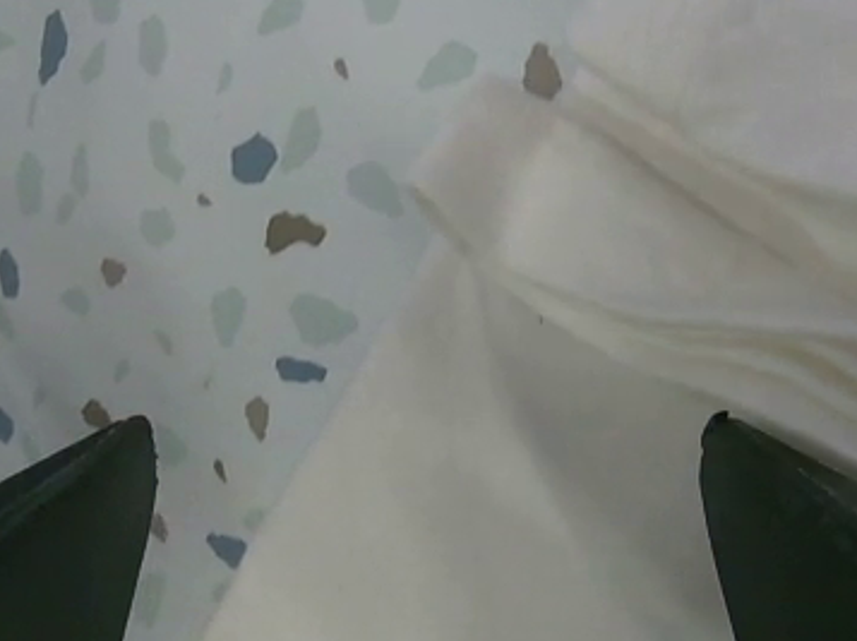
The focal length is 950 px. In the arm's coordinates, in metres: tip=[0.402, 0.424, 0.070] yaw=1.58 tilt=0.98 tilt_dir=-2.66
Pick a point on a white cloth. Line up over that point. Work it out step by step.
White cloth: pixel (838, 195)
Spot straight below the gripper: (547, 414)
Gap right in the picture ≈ 0.053 m
Gap up in the picture ≈ 0.041 m
Picture right, in the arm's axes = (cos(yaw), sin(yaw)) = (cos(1.58), sin(1.58)) = (-0.009, 1.000)
Picture up, in the arm's axes = (-sin(yaw), cos(yaw)) = (-1.000, -0.009)
Move = gap right · picture right + gap up · picture up = 0.053 · (-0.009, 1.000) + 0.041 · (-1.000, -0.009) = (-0.041, 0.053) m
Goal = tip + move = (0.402, 0.424) + (-0.041, 0.053) = (0.361, 0.477) m
Distance to move = √((-0.041)² + 0.053²) = 0.067 m
Already lined up (within 0.02 m)? 0.067 ≥ 0.02, so no
